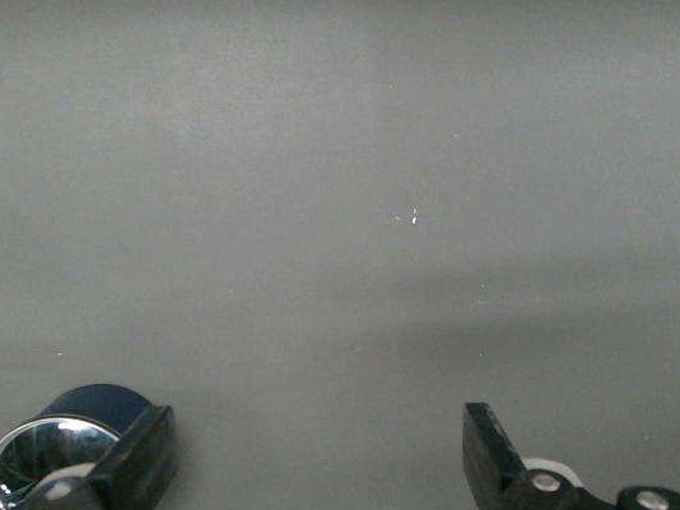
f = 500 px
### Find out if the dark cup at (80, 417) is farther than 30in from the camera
no

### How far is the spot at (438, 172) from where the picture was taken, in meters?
approximately 0.548m

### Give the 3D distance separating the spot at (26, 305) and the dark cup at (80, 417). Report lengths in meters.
approximately 0.152m

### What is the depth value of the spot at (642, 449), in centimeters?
approximately 61.3cm

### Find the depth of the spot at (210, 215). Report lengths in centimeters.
approximately 55.7cm

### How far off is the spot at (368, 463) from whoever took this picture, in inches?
approximately 24.3in

